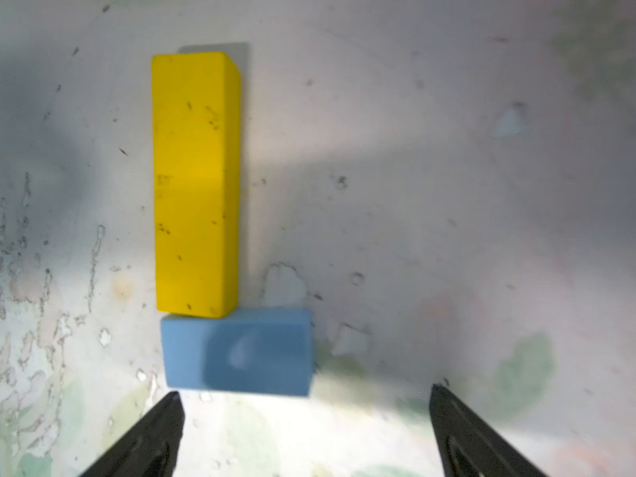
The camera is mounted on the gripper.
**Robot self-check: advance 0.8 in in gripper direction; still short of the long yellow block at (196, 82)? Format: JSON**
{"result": true}

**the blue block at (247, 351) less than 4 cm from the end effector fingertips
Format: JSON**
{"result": true}

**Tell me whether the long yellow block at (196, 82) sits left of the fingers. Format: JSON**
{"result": true}

